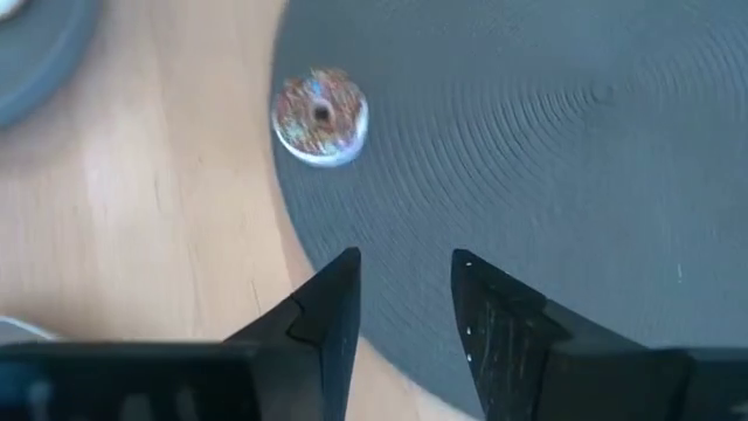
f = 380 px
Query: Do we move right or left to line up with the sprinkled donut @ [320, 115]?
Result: Easy: left.
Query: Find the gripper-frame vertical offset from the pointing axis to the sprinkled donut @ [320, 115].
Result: Shift 1.3in up.
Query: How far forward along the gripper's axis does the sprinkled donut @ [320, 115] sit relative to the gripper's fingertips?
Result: Roughly 4.1in.
